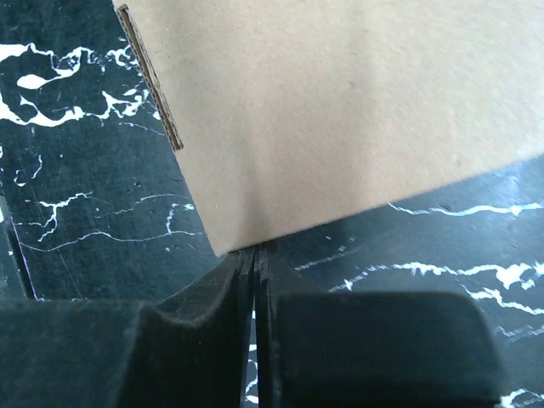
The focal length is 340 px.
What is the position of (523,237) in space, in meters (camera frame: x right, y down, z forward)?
(0.105, 0.013, 0.139)

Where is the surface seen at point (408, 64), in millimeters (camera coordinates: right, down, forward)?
(44, -46, 108)

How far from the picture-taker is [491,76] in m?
0.106

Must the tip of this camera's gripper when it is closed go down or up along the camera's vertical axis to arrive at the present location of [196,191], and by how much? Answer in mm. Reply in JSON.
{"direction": "up", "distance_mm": 22}

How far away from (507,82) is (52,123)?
19.2 centimetres

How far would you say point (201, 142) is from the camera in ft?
0.390

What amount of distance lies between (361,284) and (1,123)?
0.195 meters

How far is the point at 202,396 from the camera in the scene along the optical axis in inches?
2.63

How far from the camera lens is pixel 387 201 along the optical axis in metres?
0.118

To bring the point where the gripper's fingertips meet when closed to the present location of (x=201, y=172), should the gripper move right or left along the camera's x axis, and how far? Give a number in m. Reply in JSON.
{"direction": "left", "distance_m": 0.018}

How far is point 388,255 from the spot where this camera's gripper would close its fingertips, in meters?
0.060

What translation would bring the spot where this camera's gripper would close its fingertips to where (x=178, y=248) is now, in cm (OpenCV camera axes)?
(-3.9, 0.4, 1.7)

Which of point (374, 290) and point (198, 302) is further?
point (374, 290)

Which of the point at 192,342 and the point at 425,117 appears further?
the point at 425,117

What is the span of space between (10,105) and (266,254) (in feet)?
0.494

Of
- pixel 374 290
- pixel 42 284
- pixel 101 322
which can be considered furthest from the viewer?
pixel 42 284

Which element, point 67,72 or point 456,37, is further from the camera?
point 67,72

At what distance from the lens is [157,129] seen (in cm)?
15.4

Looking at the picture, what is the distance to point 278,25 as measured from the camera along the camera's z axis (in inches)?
4.31

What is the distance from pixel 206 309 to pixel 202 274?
2.8cm

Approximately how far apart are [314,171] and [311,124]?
0.016m

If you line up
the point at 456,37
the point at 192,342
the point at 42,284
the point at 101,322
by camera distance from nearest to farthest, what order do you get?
the point at 101,322, the point at 192,342, the point at 456,37, the point at 42,284

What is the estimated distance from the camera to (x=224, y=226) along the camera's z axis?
126 millimetres

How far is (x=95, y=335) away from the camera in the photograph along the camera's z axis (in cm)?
3.2

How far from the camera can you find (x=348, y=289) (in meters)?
0.157

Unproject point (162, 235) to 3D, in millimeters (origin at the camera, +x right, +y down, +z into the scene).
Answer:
(-55, 14, 166)

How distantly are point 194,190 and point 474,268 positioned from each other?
123mm
